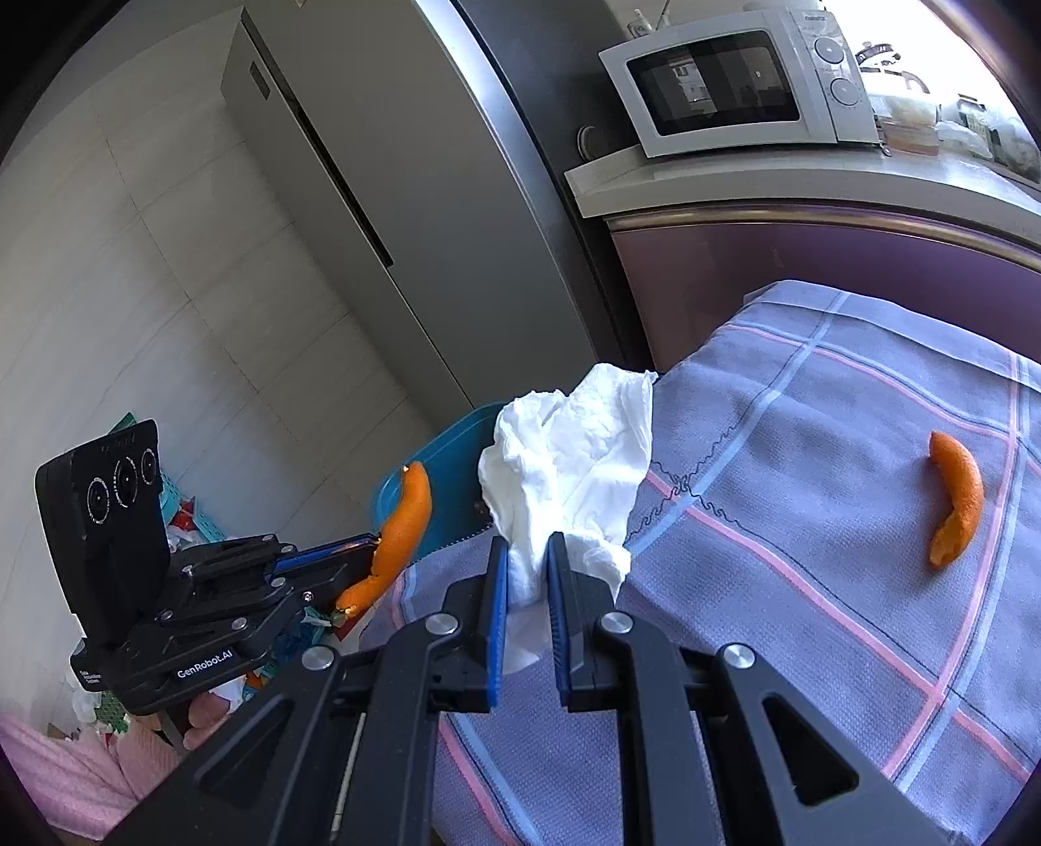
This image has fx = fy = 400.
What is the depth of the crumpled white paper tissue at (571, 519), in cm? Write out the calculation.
Real span: about 4.7 cm
Opposite edges: (489, 514), (627, 524)
Span in the image = sqrt((627 - 489)^2 + (524 - 514)^2) = 138 px
Distance = focal length * real span / span in the image = 400 * 4.7 / 138 = 13.6 cm
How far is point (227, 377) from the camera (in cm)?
102.6
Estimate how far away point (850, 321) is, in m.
0.21
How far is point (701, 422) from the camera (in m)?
0.22
